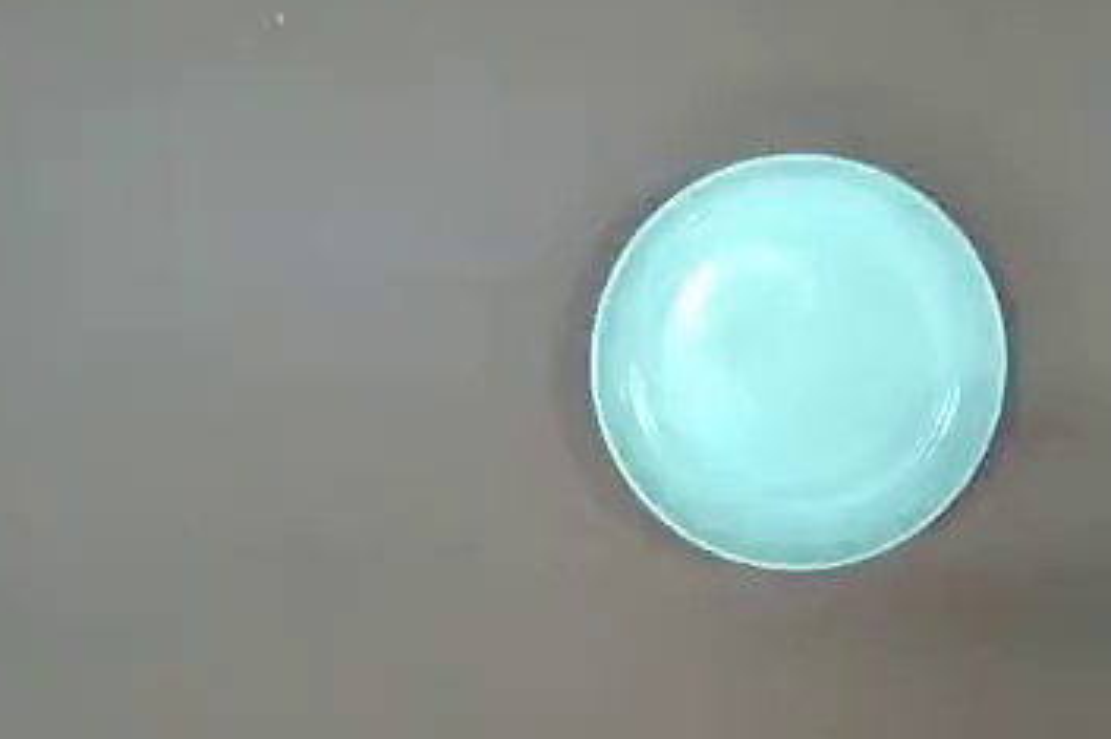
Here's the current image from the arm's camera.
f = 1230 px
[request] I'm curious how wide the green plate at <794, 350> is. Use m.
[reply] 0.199 metres
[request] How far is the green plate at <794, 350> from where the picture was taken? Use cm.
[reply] It's 60.1 centimetres away.
